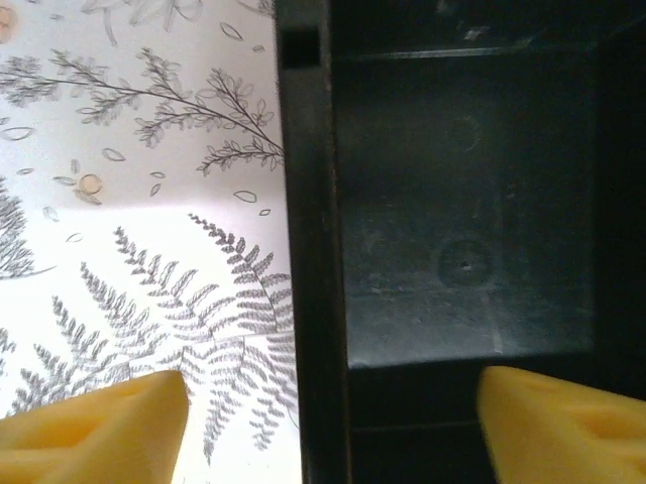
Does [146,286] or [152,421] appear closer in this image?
[152,421]

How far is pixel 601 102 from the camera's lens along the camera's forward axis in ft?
0.447

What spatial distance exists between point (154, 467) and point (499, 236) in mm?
130

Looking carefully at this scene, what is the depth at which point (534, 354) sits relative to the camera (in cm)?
15.3

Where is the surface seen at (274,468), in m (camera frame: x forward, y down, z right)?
(0.161, 0.093, -0.022)

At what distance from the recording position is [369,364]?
0.152 meters

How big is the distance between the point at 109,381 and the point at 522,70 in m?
0.197

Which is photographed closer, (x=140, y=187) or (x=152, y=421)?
(x=152, y=421)

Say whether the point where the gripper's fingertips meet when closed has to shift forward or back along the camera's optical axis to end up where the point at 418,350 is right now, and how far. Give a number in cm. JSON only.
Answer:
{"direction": "forward", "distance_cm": 5.8}

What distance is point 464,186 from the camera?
145 mm

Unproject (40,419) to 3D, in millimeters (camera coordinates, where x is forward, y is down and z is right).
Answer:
(69, 31, -50)

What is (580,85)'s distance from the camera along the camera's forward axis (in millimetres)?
140

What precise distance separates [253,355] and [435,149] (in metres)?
0.105

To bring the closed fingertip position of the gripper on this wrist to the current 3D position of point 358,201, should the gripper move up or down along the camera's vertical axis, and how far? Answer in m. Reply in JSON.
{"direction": "up", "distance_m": 0.050}

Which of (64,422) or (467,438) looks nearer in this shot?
(64,422)

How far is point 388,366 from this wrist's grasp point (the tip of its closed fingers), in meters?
0.064

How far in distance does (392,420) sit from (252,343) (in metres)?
0.063

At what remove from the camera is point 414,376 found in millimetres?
153

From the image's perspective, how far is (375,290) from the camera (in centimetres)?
14.9

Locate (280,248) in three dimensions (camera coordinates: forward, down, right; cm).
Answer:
(15.0, 0.2, -1.8)

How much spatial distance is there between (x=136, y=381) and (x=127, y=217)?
0.274 ft

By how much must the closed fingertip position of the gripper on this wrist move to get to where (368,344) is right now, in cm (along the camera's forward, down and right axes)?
(5.7, 0.5, 1.4)

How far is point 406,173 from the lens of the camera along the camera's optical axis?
14.4 centimetres

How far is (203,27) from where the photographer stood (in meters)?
0.141

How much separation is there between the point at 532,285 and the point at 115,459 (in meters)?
0.144
